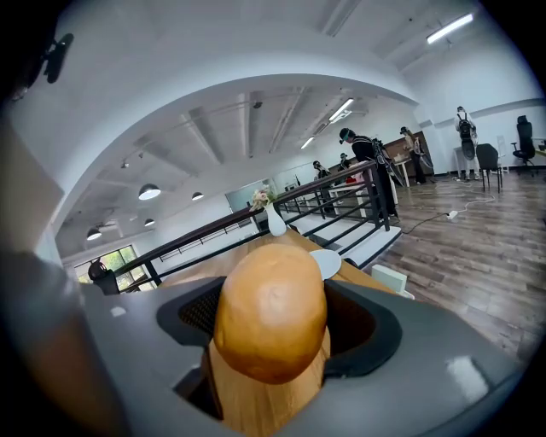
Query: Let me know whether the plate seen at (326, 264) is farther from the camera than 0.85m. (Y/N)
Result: N
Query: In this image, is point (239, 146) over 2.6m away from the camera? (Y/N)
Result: Y
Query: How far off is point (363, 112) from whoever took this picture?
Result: about 3.16m
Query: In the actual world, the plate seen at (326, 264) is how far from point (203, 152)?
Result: about 5.67m
